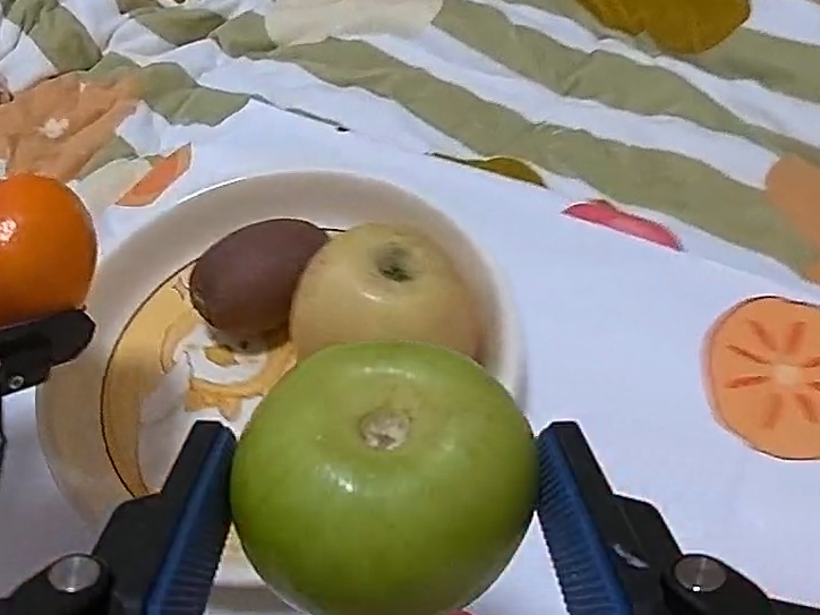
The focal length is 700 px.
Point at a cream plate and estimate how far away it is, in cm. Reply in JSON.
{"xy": [142, 282], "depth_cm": 32.1}
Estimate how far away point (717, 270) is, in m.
0.30
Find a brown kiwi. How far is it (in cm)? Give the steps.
Location: (259, 274)
Endpoints: (223, 340), (275, 218)
Span in pixels = √((275 - 223)² + (340 - 218)²) = 133 px
Real span ≈ 5.7 cm
Distance = focal length × real span / span in pixels = 700 × 5.7 / 133 = 30.0 cm
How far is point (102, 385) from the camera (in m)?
0.29
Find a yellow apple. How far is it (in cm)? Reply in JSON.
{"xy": [384, 293], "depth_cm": 23.5}
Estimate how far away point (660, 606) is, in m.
0.07
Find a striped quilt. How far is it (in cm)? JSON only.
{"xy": [605, 31], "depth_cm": 76.8}
